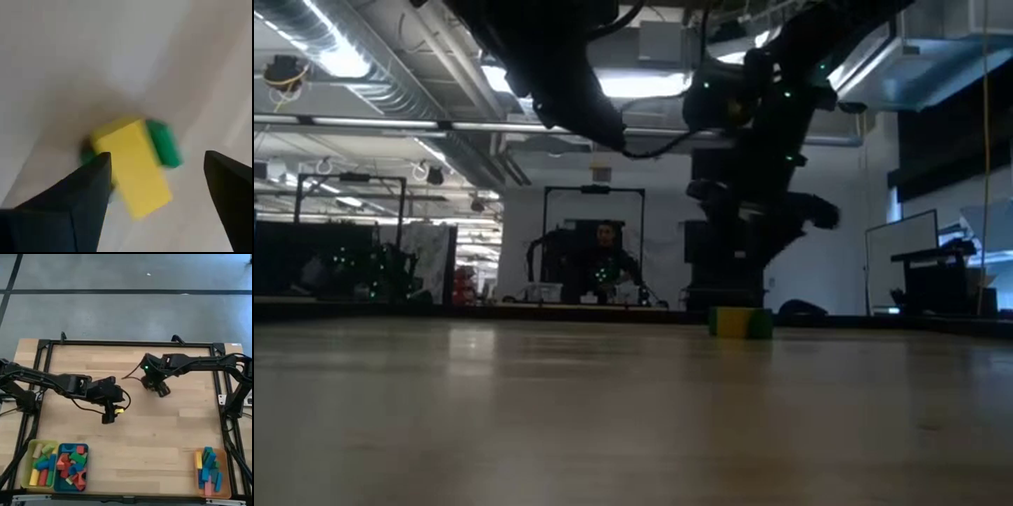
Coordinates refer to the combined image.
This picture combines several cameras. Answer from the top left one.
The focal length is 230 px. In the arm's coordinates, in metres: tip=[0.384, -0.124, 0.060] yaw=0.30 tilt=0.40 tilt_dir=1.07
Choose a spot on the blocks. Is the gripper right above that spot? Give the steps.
Blocks: pixel (133, 164)
Spot straight below the gripper: (135, 153)
Gap right in the image ≈ 0.000 m
Gap up in the image ≈ -0.007 m
Image right, in the arm's axes = (cos(yaw), sin(yaw)) = (cos(0.30), sin(0.30)) = (0.955, 0.296)
Image up, in the arm's axes = (-sin(yaw), cos(yaw)) = (-0.296, 0.955)
Move = gap right · image right + gap up · image up = 0.000 · (0.955, 0.296) + (-0.007) · (-0.296, 0.955) = (0.002, -0.007) m
Target = tip + move = (0.384, -0.124) + (0.002, -0.007) = (0.386, -0.131) m
Distance to move = √(0.002² + (-0.007)²) = 0.007 m
Lined up (within 0.02 m)? 0.007 < 0.02, so yes
